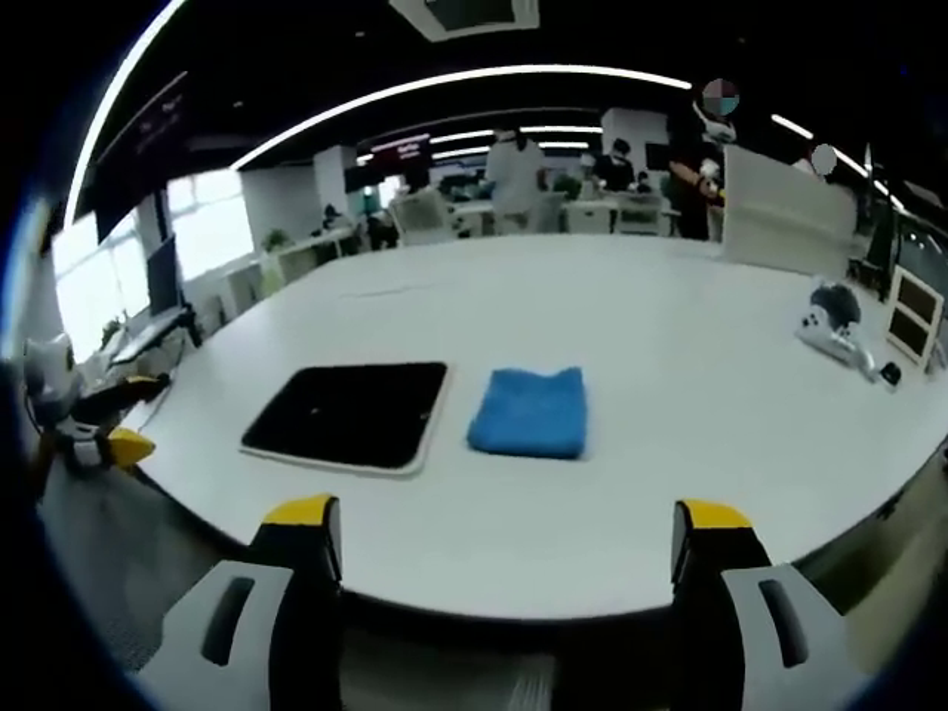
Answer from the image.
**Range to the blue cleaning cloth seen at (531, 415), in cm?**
26.4cm

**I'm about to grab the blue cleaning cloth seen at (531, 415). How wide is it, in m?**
0.092m

